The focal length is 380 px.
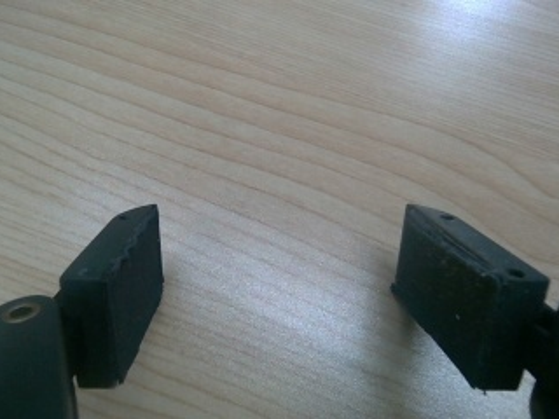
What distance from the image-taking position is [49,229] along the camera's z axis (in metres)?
0.109

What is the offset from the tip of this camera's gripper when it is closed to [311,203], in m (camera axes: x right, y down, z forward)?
(0.011, -0.008, 0.008)

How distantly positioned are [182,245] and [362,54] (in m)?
0.106

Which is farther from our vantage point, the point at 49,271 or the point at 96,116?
the point at 96,116

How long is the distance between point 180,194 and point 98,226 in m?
0.027

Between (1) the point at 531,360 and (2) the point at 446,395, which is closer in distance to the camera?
(1) the point at 531,360

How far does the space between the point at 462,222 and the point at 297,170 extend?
0.057 meters

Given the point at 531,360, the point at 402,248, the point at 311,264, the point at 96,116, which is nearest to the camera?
the point at 531,360

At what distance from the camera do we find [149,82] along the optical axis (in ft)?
0.464

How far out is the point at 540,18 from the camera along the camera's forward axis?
6.83 inches

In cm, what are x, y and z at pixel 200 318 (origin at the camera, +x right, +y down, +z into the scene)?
(-2.1, 2.9, 10.0)

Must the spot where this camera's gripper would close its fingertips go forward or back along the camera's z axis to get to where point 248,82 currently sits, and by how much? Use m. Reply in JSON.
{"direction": "forward", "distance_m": 0.031}

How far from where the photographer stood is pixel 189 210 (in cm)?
11.6

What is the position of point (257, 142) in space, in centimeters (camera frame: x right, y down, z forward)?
(-0.8, -2.3, 13.1)

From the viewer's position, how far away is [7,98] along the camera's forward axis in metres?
0.133

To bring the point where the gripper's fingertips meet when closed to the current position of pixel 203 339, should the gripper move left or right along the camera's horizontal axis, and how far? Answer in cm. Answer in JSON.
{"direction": "left", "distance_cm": 1.9}

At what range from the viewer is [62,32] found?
0.504ft

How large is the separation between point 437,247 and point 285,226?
1.93 inches

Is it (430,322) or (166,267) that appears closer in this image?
(430,322)

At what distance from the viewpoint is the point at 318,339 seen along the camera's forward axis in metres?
0.100

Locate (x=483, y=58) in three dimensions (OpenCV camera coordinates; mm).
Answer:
(81, -61, 159)

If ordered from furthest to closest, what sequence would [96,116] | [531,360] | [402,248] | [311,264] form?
1. [96,116]
2. [311,264]
3. [402,248]
4. [531,360]

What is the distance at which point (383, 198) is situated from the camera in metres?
0.123

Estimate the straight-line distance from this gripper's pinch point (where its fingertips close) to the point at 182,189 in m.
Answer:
0.034

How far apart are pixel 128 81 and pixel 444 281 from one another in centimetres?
12.8

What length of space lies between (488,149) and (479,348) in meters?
0.090

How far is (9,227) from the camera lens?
0.357 feet
